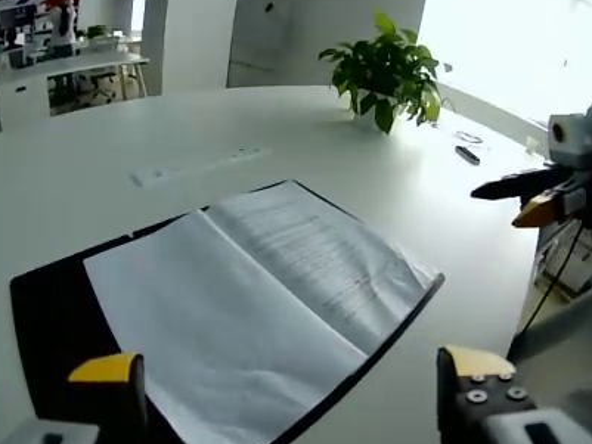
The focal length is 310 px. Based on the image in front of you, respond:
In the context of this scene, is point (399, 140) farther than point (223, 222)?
Yes

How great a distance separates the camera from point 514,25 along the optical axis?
153.0 centimetres

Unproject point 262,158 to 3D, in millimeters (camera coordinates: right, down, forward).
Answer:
(-69, -130, 625)

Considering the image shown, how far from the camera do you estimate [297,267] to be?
0.36m

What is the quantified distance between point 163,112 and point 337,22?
2384 millimetres

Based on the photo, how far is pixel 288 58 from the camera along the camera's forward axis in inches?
115.58

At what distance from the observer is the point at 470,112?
200.7 centimetres

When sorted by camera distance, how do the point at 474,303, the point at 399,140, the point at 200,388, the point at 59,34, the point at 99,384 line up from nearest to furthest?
the point at 99,384, the point at 200,388, the point at 474,303, the point at 399,140, the point at 59,34

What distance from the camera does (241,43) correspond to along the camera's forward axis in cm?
316.4

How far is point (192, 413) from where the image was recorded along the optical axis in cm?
21.0

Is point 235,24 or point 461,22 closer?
point 461,22

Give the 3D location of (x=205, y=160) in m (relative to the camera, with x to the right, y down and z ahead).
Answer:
(-0.177, -0.122, 0.586)

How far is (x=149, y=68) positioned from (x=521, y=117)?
3217 millimetres

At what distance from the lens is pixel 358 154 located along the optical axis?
73.3cm

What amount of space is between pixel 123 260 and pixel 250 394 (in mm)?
220

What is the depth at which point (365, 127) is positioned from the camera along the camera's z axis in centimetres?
92.5

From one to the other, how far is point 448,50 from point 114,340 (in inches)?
105.04

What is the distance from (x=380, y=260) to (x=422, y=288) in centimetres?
6.8

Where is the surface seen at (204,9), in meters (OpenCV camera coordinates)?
(-0.820, -1.916, 2.245)

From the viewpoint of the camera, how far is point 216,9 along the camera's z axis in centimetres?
232.6

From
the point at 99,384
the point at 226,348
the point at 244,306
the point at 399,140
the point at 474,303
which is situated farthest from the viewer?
the point at 399,140

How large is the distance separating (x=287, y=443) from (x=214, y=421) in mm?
61
